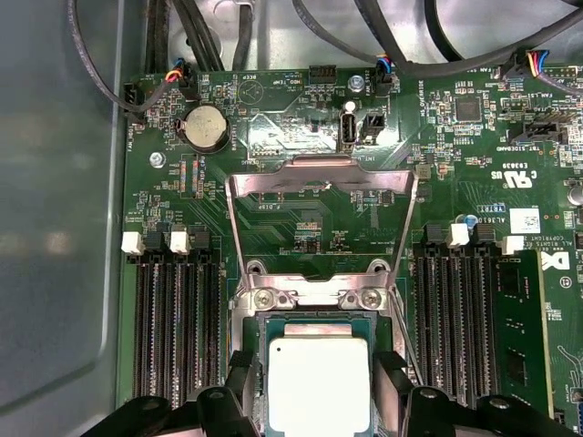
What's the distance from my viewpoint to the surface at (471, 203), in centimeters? Somewhere near 16.3 centimetres.
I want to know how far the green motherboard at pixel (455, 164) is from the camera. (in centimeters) Somewhere near 16.5 centimetres.
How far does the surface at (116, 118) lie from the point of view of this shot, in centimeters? 16.7 centimetres, roughly.
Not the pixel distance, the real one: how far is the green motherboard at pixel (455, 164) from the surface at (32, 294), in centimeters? The distance is about 17.5 centimetres.
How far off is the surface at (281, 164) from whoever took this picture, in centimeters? Roughly 16.7 centimetres from the viewpoint.
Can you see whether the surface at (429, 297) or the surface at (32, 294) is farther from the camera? Looks like the surface at (429, 297).
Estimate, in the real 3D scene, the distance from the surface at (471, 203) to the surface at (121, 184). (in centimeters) Looks like 16.3 centimetres.
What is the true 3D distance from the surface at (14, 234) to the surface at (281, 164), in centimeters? It comes to 10.4 centimetres.
